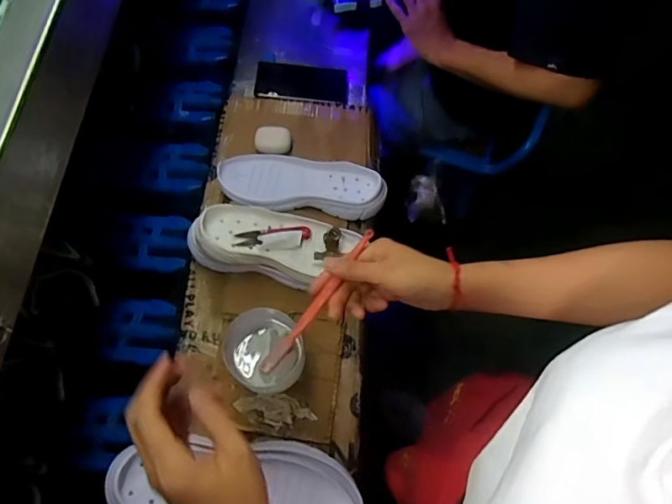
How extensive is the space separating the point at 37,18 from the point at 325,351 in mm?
475

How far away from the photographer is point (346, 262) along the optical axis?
0.454m

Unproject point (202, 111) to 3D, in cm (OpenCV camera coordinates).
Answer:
(-24.0, -25.2, 84.9)

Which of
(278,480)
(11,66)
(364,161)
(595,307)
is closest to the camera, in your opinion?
(11,66)

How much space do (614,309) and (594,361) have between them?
0.170 meters

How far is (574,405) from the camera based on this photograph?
0.255 metres

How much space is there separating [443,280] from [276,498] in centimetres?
32.4

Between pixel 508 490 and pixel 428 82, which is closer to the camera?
pixel 508 490

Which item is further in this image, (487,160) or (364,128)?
(487,160)

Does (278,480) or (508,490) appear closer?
(508,490)

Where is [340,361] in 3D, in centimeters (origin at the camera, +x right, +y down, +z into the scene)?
(0.5, 14.8, 64.5)

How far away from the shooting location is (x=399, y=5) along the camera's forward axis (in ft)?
2.709

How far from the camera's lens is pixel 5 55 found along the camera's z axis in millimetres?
361

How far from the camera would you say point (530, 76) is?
26.97 inches

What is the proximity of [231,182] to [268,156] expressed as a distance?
73 mm

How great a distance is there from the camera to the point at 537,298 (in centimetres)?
42.2

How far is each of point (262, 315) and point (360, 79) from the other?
47.9cm

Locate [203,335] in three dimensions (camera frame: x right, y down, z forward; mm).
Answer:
(-182, 114, 649)

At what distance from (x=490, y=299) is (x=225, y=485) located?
27.0 cm

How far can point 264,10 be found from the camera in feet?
3.048

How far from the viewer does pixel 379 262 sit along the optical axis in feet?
1.466

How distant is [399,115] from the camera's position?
975 mm

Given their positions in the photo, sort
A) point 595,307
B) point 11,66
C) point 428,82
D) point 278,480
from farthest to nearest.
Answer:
point 428,82, point 278,480, point 595,307, point 11,66
